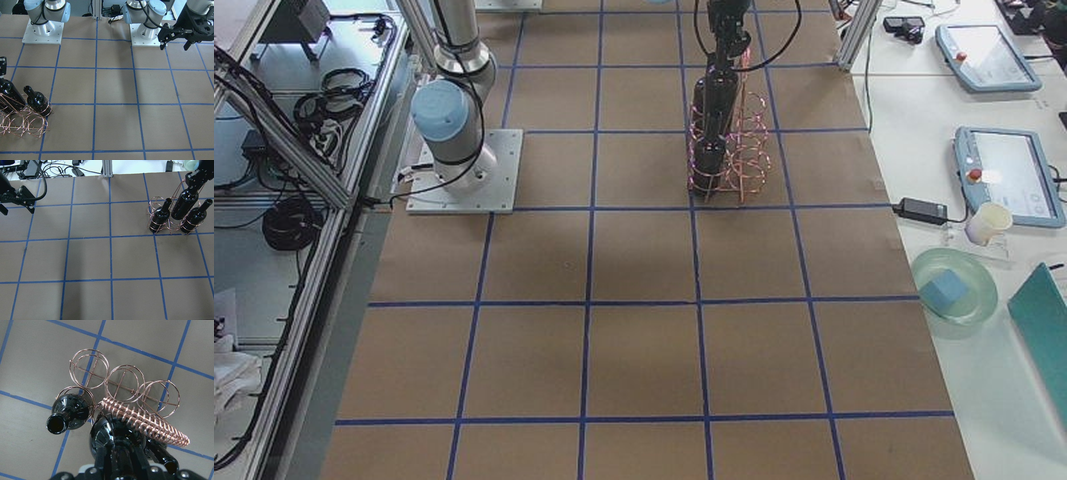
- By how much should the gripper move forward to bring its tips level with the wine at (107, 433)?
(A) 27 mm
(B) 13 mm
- A
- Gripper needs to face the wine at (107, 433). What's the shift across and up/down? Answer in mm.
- 13 mm to the left, then 17 mm up
